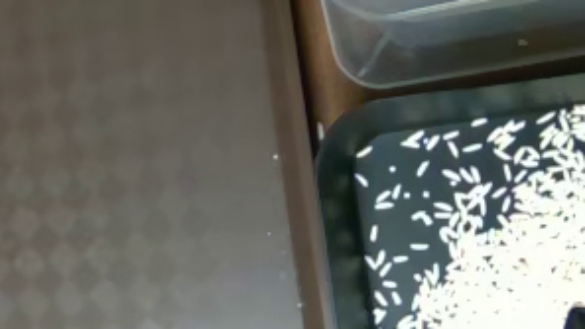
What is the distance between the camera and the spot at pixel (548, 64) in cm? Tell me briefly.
I'd estimate 23.9 centimeters.

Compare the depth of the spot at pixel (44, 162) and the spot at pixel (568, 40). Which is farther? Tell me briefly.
Probably the spot at pixel (44, 162).

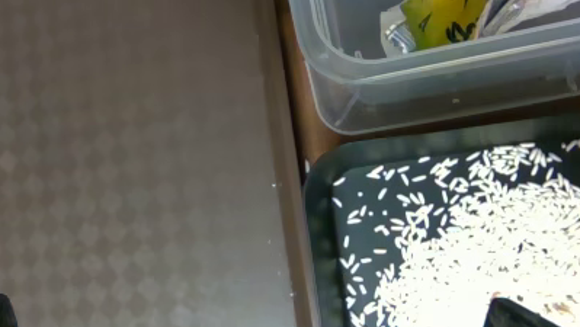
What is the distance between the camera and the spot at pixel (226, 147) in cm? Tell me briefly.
I'd estimate 26.0 centimeters.

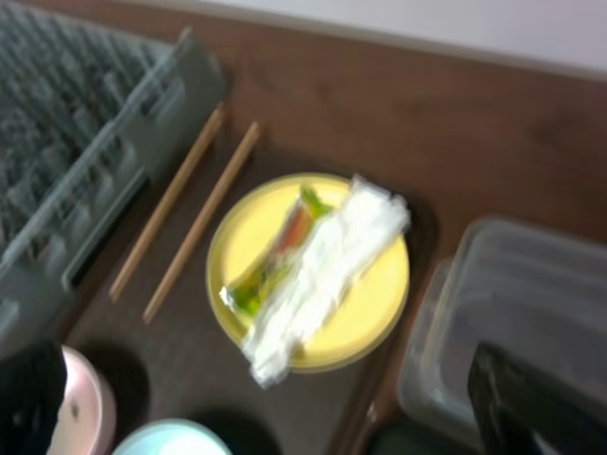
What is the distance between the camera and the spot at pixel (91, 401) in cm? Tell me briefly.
I'd estimate 33.2 centimeters.

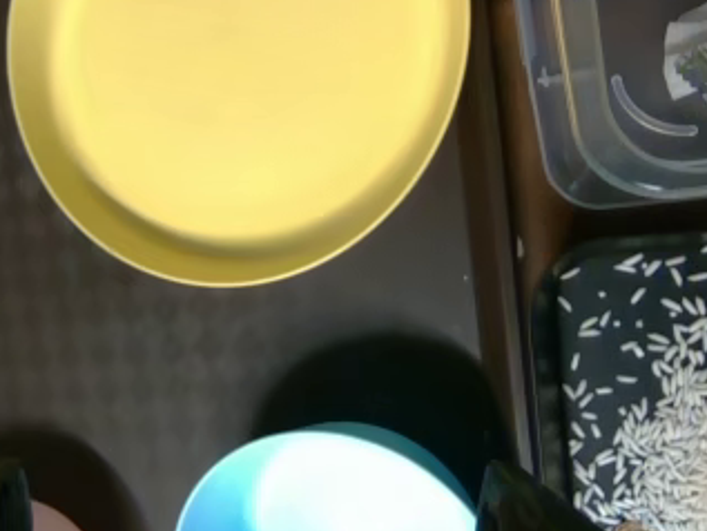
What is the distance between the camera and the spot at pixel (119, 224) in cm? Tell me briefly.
I'd estimate 29.4 centimeters.

